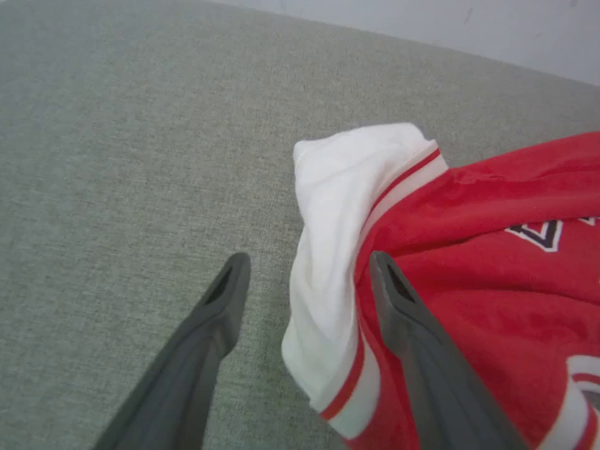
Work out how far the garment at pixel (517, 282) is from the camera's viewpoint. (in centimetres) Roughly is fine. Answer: 12
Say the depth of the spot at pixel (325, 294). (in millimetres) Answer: 101
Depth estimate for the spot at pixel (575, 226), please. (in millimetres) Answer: 137
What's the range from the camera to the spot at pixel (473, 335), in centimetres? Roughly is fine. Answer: 11
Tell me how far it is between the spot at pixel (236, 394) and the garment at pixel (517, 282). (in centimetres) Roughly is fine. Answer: 12
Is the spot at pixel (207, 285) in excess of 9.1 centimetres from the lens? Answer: yes
